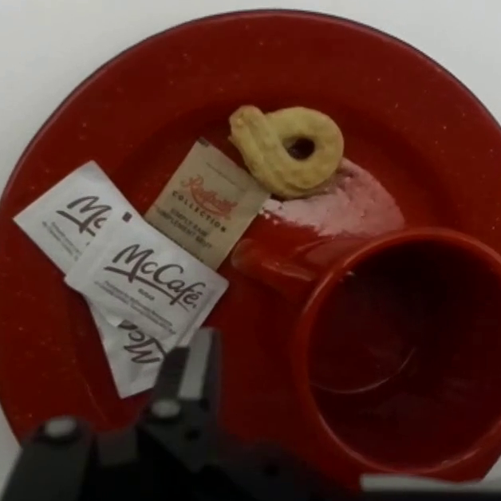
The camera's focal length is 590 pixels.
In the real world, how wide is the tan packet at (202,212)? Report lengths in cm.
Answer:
4 centimeters
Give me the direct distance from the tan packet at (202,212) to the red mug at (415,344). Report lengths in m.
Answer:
0.12 meters
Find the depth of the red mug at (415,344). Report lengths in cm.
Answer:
29 centimeters
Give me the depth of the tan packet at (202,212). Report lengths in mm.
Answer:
271 millimeters
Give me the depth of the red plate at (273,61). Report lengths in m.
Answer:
0.26 meters
